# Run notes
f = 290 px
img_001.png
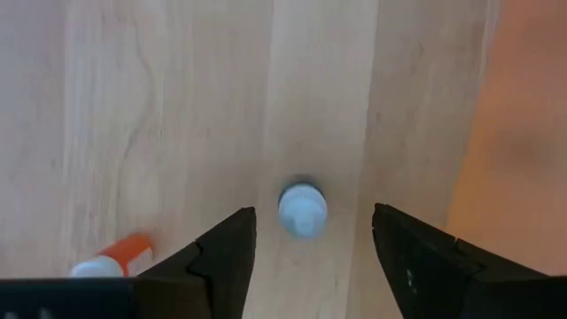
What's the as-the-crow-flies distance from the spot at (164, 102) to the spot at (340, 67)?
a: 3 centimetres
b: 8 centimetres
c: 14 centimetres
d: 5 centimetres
b
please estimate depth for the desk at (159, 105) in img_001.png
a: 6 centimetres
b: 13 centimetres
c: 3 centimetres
b
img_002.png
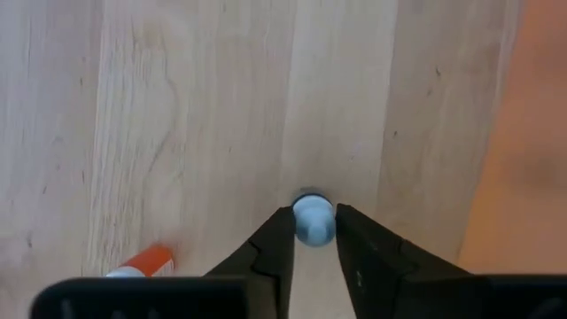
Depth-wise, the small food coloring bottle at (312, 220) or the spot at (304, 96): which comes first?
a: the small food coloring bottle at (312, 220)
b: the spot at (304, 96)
a
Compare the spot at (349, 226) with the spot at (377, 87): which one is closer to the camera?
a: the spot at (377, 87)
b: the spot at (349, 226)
b
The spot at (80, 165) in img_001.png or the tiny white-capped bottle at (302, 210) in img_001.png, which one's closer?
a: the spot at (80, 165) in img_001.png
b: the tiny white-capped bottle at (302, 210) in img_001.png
b
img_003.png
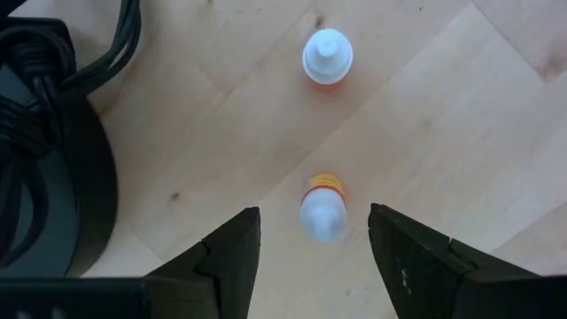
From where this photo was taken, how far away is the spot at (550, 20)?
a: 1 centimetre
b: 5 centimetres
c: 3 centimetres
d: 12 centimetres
d
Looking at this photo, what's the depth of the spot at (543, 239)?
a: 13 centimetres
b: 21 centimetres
a
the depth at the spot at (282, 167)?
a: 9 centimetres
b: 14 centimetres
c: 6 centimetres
b
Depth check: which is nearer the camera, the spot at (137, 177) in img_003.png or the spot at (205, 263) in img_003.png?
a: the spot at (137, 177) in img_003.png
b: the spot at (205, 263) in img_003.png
b
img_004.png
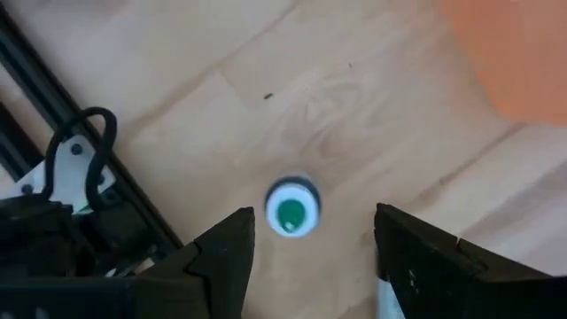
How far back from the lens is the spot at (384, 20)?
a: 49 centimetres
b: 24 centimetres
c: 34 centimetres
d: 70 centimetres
b
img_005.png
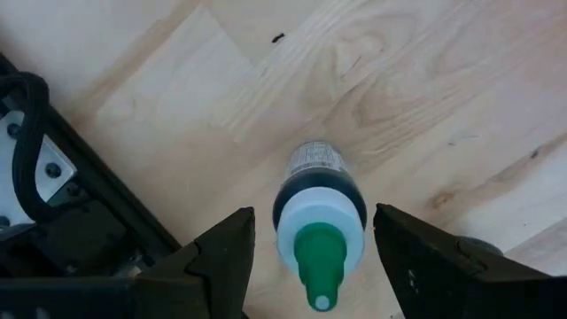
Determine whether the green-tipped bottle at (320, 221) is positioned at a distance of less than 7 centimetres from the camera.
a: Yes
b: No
b
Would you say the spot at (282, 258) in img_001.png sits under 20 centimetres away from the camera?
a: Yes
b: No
a
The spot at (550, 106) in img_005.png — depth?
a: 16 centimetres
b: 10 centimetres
a
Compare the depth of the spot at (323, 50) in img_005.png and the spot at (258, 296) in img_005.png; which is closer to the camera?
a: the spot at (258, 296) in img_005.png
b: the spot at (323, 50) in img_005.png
b
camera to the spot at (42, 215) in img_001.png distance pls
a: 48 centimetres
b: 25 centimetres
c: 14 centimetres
c
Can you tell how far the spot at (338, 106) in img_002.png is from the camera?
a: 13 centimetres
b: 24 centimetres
a
